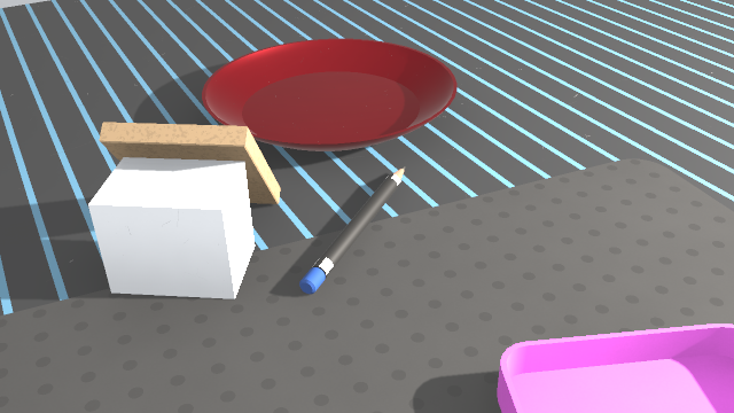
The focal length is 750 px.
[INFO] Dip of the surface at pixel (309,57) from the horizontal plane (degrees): 35
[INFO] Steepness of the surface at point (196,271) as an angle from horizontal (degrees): 90
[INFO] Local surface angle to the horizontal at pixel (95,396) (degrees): 0
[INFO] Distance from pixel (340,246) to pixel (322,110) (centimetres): 14
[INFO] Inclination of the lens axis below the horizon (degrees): 33
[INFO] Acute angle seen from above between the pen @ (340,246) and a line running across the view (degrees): 65
